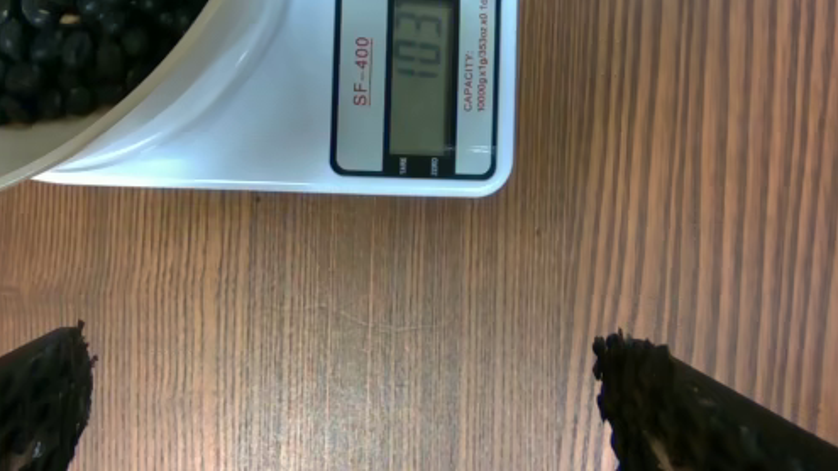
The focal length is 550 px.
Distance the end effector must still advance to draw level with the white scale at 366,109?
roughly 9.8 centimeters
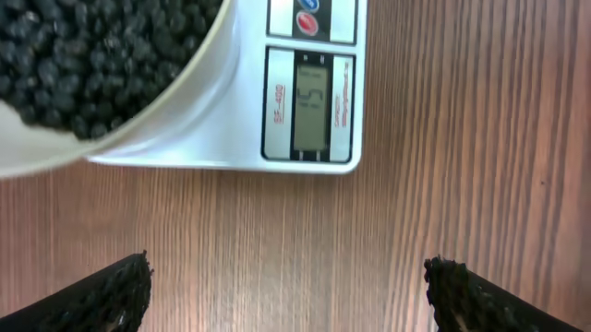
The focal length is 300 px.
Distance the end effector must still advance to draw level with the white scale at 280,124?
roughly 9.9 centimeters
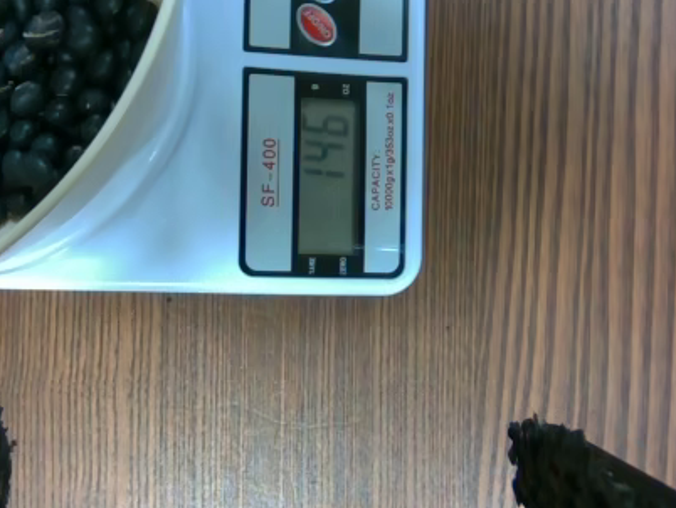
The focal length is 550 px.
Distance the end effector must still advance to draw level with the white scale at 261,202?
roughly 9.6 centimeters
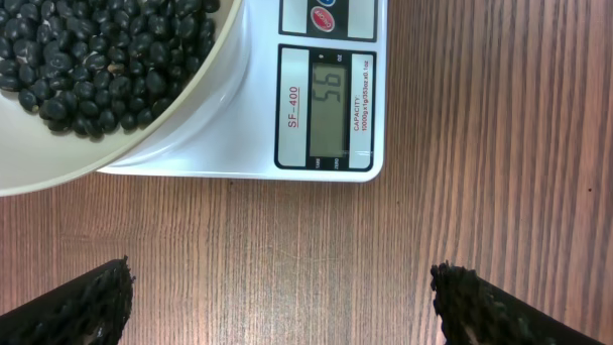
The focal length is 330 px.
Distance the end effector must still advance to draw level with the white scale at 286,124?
roughly 9.9 centimeters
